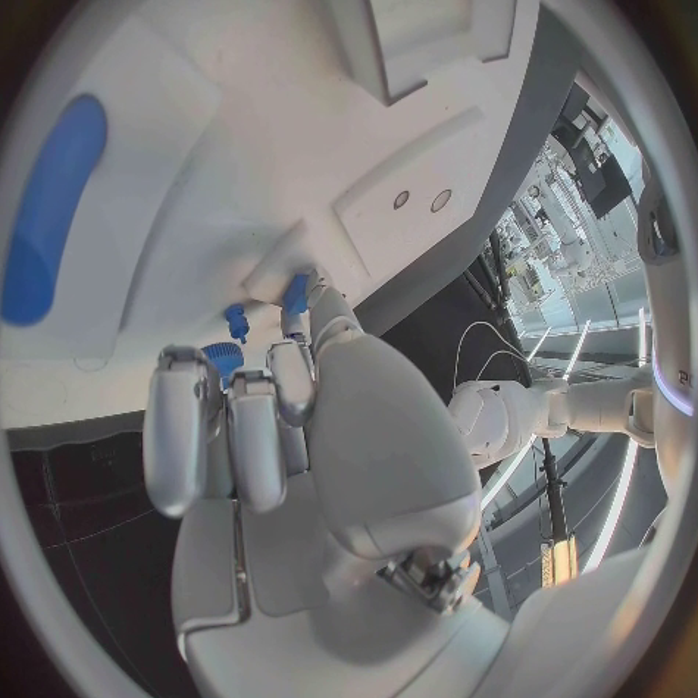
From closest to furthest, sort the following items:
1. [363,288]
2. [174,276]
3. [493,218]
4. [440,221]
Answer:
[174,276]
[440,221]
[363,288]
[493,218]

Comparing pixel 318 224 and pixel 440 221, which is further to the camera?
pixel 440 221

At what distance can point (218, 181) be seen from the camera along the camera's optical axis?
0.054m

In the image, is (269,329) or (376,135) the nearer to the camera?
(376,135)

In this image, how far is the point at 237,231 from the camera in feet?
0.258

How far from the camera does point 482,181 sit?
0.485ft

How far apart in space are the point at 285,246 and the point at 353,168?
5.0 cm

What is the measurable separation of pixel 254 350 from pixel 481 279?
78.2 cm

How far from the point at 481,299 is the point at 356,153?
713 mm

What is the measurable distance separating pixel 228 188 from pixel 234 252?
31mm

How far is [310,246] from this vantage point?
0.366 ft

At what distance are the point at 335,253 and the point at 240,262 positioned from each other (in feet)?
0.218

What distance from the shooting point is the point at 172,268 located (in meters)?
0.067

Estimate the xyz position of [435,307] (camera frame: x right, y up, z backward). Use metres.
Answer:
(0.328, 0.125, -0.702)

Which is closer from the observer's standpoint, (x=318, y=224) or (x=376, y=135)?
(x=376, y=135)

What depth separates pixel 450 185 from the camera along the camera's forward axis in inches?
4.95

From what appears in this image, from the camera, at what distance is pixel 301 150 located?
0.065 m

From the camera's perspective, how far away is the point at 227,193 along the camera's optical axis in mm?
61

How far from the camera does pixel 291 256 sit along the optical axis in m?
0.108

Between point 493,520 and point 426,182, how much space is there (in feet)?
11.698

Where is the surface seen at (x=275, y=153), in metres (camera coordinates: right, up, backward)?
(-0.028, 0.062, -0.060)

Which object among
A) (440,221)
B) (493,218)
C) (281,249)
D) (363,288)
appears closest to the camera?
(281,249)

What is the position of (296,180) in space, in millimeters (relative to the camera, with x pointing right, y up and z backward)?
(-24, 62, -76)
